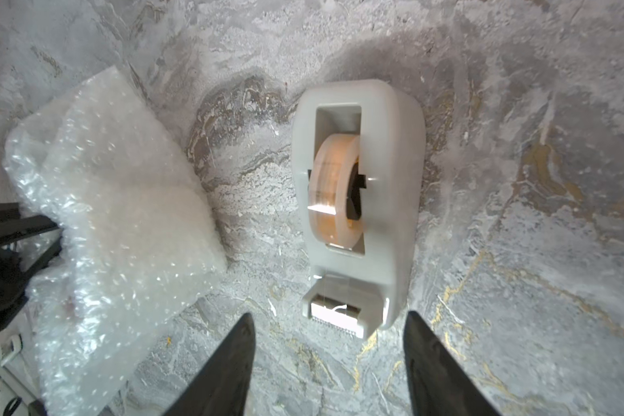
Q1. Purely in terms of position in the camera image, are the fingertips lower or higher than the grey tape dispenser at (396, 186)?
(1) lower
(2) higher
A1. (1) lower

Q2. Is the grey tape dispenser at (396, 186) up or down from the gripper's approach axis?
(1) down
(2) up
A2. (2) up

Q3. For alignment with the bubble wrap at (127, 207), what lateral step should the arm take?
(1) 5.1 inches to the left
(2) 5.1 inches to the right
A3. (1) 5.1 inches to the left

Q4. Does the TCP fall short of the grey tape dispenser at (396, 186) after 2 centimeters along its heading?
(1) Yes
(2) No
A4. (1) Yes

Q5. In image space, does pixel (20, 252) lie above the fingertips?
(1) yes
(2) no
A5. (1) yes

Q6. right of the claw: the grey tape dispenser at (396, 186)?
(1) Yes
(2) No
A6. (1) Yes

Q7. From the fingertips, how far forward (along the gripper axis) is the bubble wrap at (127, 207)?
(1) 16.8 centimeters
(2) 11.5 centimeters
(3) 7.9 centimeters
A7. (3) 7.9 centimeters

